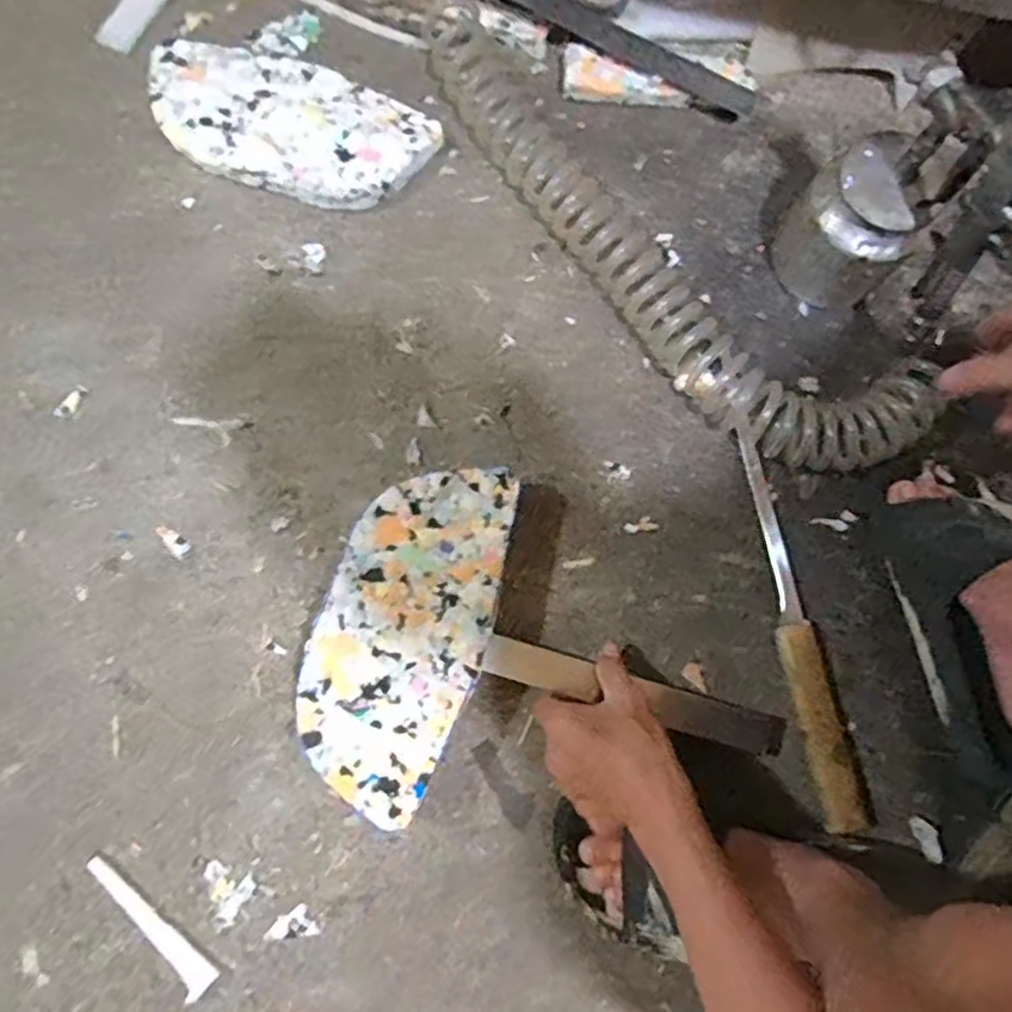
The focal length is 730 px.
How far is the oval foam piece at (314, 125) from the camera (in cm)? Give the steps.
Edges: (149, 61), (438, 151)
Actual span: about 27.8 cm
Span in pixels = sqrt((438 - 149)^2 + (151 - 61)^2) = 303 px
Distance from the camera = focal length * actual span / span in pixels = 730 * 27.8 / 303 = 67.0 cm
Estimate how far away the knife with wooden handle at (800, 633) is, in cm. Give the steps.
Edges: (738, 429), (852, 837)
Actual span: about 34.4 cm
Span in pixels = sqrt((852 - 738)^2 + (837 - 429)^2) = 424 px
Distance from the camera = focal length * actual span / span in pixels = 730 * 34.4 / 424 = 59.2 cm
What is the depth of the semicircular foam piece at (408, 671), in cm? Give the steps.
Edges: (506, 468), (360, 815)
Actual span: about 27.9 cm
Span in pixels = sqrt((506 - 360)^2 + (815 - 468)^2) = 376 px
Distance from the camera = focal length * actual span / span in pixels = 730 * 27.9 / 376 = 54.2 cm
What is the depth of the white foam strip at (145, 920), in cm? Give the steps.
Edges: (98, 856), (202, 996)
Actual span: about 13.0 cm
Span in pixels = sqrt((202 - 98)^2 + (996 - 856)^2) = 174 px
Distance from the camera = focal length * actual span / span in pixels = 730 * 13.0 / 174 = 54.5 cm
